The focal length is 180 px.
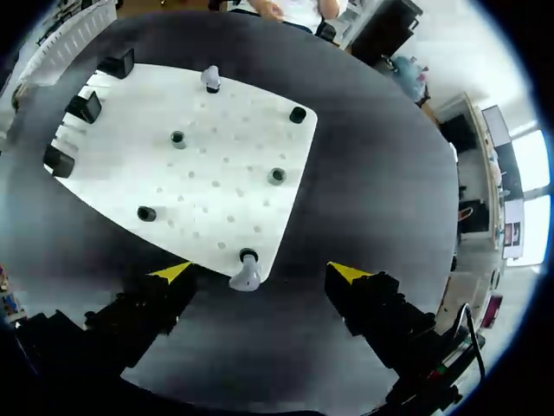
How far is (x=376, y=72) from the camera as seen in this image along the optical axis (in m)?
0.209

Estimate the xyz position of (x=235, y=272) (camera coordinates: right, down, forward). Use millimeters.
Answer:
(-23, 51, 126)

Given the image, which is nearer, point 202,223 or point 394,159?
point 202,223

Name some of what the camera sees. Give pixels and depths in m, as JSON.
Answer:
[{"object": "pale earbud", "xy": [246, 277], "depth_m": 0.096}]

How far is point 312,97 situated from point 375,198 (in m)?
0.124

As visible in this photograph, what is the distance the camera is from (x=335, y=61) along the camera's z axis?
0.189 metres

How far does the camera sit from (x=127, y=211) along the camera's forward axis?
11.4 centimetres

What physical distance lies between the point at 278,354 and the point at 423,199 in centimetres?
26.4

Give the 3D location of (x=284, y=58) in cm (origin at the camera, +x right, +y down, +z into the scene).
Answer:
(2.1, -17.3, 17.1)

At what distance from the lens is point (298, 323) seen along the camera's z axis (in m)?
0.135

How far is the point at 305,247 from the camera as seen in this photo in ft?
0.473

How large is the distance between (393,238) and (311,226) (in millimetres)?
109

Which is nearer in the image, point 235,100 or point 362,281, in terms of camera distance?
point 362,281

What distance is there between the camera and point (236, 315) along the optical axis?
126 millimetres

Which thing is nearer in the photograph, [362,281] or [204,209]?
[362,281]

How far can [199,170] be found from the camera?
0.425 ft

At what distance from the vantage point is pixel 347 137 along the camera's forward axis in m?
0.169

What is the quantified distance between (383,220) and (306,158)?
107mm
